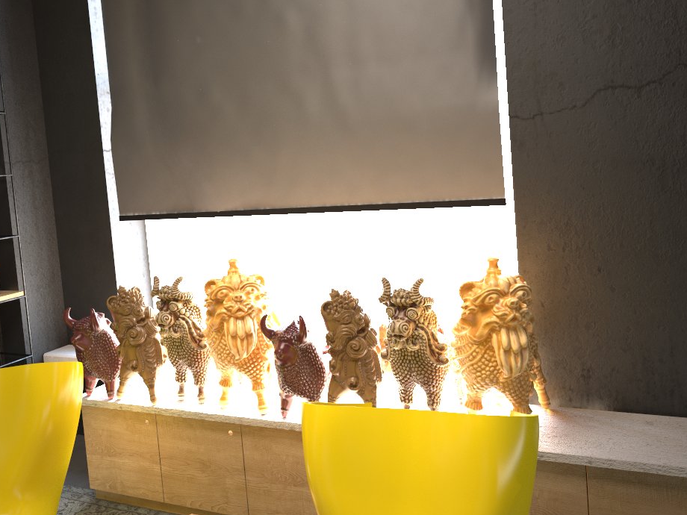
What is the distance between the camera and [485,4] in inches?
107

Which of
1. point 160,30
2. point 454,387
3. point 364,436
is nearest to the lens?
point 364,436

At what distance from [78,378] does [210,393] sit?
661 mm

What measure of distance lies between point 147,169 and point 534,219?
83.3 inches

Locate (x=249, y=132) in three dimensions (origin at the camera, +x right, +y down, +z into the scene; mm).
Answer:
(-474, -627, 3274)

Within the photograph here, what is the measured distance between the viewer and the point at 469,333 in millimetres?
2255

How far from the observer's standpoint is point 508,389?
2.28 m

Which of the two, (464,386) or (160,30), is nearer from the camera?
(464,386)

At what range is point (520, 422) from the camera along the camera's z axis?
1673 mm

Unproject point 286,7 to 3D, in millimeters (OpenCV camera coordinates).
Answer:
(-275, -1200, 3092)

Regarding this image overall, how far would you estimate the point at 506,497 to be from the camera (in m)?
1.65

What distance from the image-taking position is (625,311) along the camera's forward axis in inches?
97.4

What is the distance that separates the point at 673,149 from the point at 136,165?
105 inches

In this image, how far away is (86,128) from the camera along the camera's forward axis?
147 inches

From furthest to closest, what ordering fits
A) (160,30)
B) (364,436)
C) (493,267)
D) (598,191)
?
(160,30) > (598,191) > (493,267) > (364,436)

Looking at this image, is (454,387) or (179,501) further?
(179,501)

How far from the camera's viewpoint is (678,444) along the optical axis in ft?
7.30

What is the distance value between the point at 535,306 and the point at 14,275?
2.84 meters

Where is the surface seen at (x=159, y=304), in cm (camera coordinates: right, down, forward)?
(-79, 20, 287)

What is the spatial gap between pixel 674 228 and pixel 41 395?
2359 millimetres

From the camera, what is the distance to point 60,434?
8.25ft

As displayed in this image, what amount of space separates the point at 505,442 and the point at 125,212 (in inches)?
107

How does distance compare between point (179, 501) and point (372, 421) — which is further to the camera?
point (179, 501)
